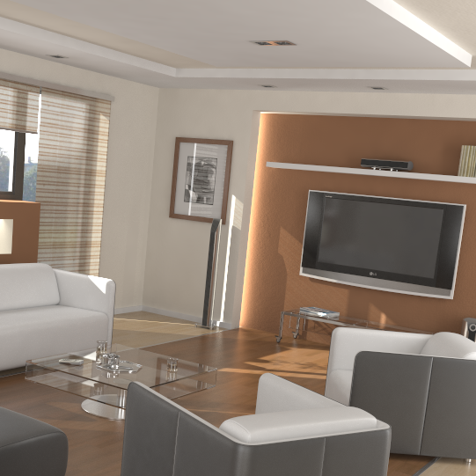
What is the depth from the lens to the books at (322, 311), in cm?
782.7
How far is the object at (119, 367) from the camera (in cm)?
511.1
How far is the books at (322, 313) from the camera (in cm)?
782.9
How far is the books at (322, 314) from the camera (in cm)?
783.1
